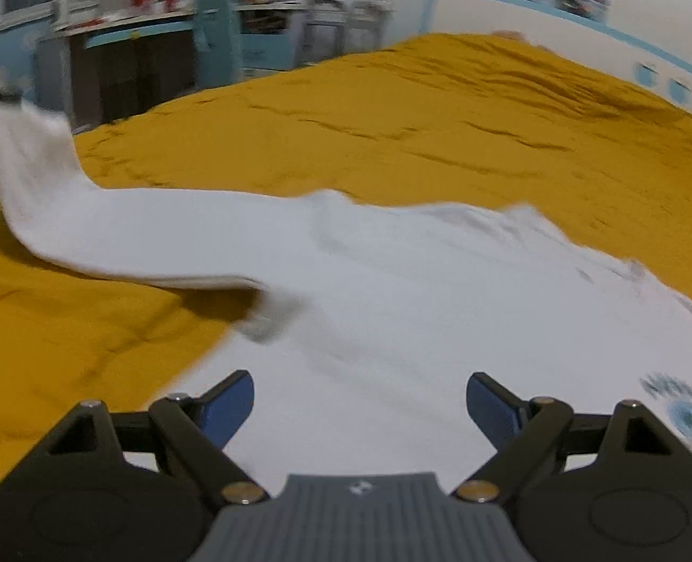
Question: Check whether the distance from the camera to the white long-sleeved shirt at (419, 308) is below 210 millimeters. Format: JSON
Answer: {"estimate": false}

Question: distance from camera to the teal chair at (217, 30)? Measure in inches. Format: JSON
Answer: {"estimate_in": 40.2}

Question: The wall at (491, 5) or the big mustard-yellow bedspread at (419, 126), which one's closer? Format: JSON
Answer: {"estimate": "big mustard-yellow bedspread"}

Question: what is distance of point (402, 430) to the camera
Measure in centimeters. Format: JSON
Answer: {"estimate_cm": 21.7}

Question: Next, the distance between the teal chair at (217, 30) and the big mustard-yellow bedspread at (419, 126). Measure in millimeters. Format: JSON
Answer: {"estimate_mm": 766}

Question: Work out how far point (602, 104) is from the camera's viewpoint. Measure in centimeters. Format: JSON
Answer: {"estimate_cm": 114.6}

